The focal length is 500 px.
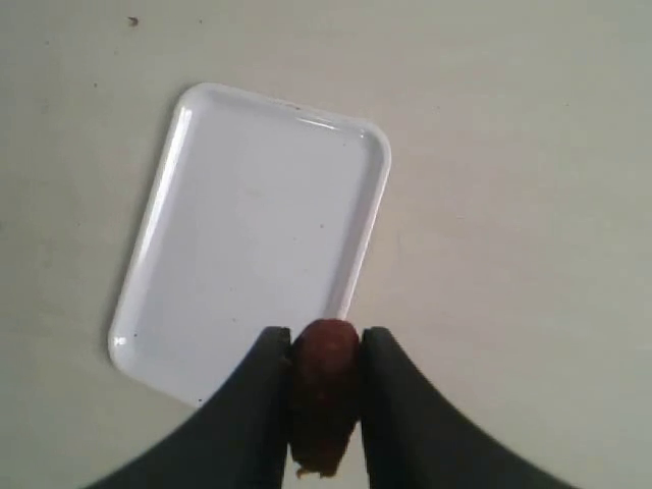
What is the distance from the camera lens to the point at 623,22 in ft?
1.183

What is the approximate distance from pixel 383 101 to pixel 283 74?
9.0 cm

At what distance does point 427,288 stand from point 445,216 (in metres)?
0.057

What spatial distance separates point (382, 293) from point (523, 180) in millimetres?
135

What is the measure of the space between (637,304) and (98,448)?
17.89 inches

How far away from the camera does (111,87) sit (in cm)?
47.4

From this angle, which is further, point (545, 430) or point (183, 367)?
point (183, 367)

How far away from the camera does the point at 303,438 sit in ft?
0.339

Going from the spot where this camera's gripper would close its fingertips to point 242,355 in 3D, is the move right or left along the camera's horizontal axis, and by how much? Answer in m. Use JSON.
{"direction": "left", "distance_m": 0.068}

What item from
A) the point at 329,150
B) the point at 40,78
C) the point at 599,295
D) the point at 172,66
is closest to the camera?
the point at 599,295

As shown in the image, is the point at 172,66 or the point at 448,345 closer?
the point at 448,345

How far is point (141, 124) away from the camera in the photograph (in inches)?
18.22

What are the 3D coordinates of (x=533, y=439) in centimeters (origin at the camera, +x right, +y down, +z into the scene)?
(14.9, 15.3, 36.1)

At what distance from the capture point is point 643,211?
35.1 centimetres

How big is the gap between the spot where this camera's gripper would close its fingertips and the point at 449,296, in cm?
27.9

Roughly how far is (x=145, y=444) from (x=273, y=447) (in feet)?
1.348

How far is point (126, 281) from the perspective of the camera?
0.447 metres

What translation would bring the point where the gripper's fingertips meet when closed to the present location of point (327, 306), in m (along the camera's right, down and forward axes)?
(0.003, 0.034, 0.285)

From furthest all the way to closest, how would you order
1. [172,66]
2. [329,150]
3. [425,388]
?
[172,66], [329,150], [425,388]

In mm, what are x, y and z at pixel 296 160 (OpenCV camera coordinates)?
(-23, -54, 417)

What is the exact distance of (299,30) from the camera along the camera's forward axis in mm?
427

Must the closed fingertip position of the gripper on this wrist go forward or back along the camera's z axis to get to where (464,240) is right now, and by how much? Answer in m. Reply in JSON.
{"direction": "forward", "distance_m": 0.260}

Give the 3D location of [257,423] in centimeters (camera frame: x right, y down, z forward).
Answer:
(-1.0, 3.0, 7.7)

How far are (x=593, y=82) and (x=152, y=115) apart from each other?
14.28 inches

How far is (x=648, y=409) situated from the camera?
0.343m

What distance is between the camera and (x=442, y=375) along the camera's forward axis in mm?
379
